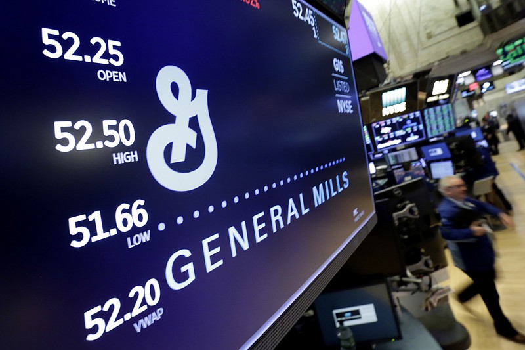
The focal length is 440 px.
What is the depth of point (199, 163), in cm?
111.2
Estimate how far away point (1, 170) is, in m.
0.771
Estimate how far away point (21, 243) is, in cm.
77.8
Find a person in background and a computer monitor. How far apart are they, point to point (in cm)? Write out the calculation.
Person in background: at (474, 247), depth ~ 423.2 cm
Computer monitor: at (359, 314), depth ~ 230.6 cm
Gap in the image plane ~ 152.0 cm
Depth gap = 423.2 - 230.6 = 192.6 cm
Straight-line distance = sqrt(gap in the image plane**2 + depth gap**2) = sqrt(152.0**2 + 192.6**2) = 245.4 cm
